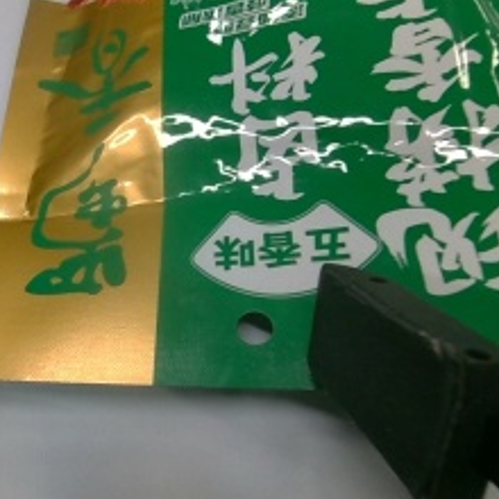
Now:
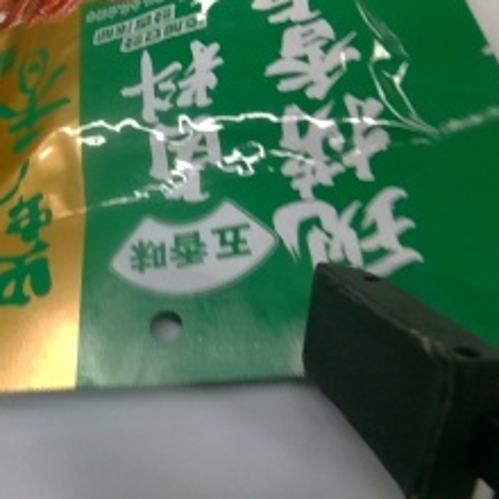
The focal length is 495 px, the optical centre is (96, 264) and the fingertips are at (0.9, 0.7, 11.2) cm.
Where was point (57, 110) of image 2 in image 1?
[136, 93]
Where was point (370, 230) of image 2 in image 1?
[491, 242]
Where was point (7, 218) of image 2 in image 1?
[77, 203]
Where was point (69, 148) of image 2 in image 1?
[148, 135]
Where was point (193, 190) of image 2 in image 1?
[285, 189]
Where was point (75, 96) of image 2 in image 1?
[157, 81]
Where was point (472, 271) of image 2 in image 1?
out of view
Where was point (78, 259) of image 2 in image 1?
[155, 251]
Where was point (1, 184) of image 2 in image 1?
[71, 167]
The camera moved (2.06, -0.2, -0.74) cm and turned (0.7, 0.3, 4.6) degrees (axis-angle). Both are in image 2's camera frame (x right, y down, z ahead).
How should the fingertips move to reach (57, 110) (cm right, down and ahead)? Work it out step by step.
Same point in image 1: (136, 93)
Lens distortion: small
With the camera's turn undone = (136, 93) rotated by (-0.7, -0.3, -4.6) degrees = (120, 97)
Parallax in x = 120 - 57 = 63 px
Pixels from centre = 120 - 96 = 24 px
Depth = (focal length * move right - pixels from centre * move ahead) / parallax = (495 * 2.06 - 24 * (-0.74)) / 63 = (1019.7 - (-17.76)) / 63 = 1037.46 / 63 = 16.5 cm
Right of the camera = (x - centre x) * depth / focal length = (57 - 96) * 16.5 / 495 = -1.3 cm
Down from the camera = (y - centre y) * depth / focal length = (110 - 264) * 16.5 / 495 = -5.1 cm
From the fingertips = (right, down, depth) - fingertips = (-1.3, -5.1, 16.5) - (0.9, 0.7, 11.2) = (-2.2, -5.8, 5.3) cm
Between the fingers? no
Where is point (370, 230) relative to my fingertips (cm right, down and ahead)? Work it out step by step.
Same point in image 1: (491, 242)
Lens distortion: small
With the camera's turn undone = (491, 242) rotated by (-0.7, -0.3, -4.6) degrees = (484, 217)
Parallax in x = 484 - 370 = 114 px
Pixels from centre = 484 - 96 = 388 px
Depth = (focal length * move right - pixels from centre * move ahead) / parallax = (495 * 2.06 - 388 * (-0.74)) / 114 = (1019.7 - (-287.12)) / 114 = 1306.82 / 114 = 11.5 cm
Right of the camera = (x - centre x) * depth / focal length = (370 - 96) * 11.5 / 495 = 6.4 cm
Down from the camera = (y - centre y) * depth / focal length = (230 - 264) * 11.5 / 495 = -0.8 cm
From the fingertips = (right, down, depth) - fingertips = (6.4, -0.8, 11.5) - (0.9, 0.7, 11.2) = (5.5, -1.5, 0.3) cm
Between the fingers? no
